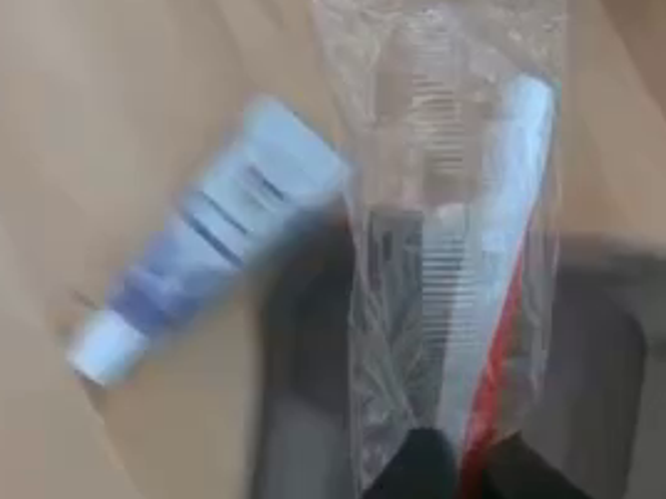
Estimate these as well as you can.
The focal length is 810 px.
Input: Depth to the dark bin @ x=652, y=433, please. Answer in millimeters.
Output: 266 mm.
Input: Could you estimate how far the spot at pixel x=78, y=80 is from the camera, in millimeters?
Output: 263 mm.
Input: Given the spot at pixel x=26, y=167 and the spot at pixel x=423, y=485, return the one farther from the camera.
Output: The spot at pixel x=26, y=167.
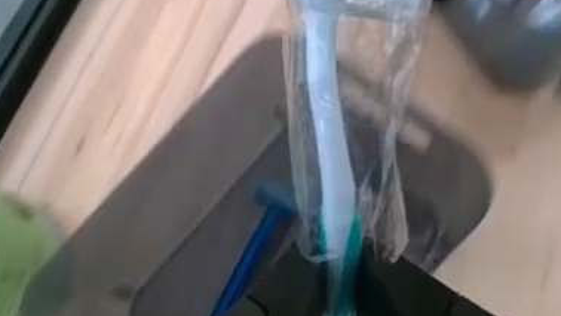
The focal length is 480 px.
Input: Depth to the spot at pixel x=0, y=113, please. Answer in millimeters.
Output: 355 mm.
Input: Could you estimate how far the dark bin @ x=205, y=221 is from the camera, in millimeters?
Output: 301 mm.
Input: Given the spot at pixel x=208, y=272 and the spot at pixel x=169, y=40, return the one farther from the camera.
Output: The spot at pixel x=169, y=40.
